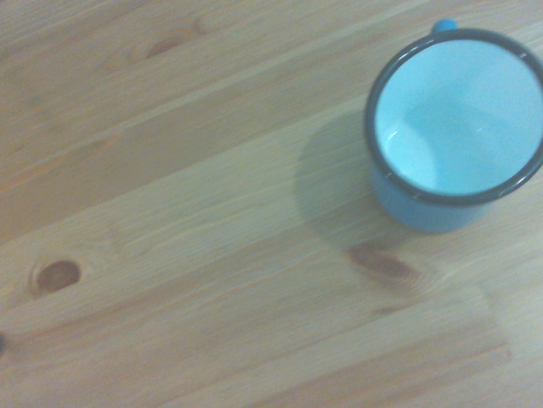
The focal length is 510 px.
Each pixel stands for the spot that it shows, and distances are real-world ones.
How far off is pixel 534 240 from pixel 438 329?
3.09 inches

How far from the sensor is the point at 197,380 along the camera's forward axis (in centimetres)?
32.0

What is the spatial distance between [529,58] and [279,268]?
181 millimetres

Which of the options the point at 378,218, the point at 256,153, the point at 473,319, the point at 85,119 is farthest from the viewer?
the point at 85,119

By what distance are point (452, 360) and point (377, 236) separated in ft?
0.274

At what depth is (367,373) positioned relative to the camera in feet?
1.001

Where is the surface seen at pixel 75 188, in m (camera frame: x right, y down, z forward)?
(-0.137, -0.016, 0.368)

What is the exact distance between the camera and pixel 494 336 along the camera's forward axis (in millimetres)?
298

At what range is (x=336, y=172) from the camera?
339mm

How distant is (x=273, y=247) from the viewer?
0.333m

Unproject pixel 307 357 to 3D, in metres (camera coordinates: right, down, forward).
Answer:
(0.023, 0.090, 0.313)

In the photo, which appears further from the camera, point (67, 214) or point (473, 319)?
point (67, 214)

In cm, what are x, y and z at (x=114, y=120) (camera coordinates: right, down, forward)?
(-11.3, -6.6, 37.7)

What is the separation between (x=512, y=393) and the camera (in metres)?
0.289

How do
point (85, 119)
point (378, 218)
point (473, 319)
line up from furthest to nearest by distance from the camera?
point (85, 119), point (378, 218), point (473, 319)

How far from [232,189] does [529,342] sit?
0.660ft

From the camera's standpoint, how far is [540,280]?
30.2 centimetres

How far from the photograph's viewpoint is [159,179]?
0.359 metres

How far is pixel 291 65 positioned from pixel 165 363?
0.219 m

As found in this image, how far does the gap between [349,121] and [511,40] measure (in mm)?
116

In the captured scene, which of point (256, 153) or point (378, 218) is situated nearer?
point (378, 218)

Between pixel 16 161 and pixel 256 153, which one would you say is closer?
pixel 256 153

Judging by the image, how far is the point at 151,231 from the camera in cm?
35.0
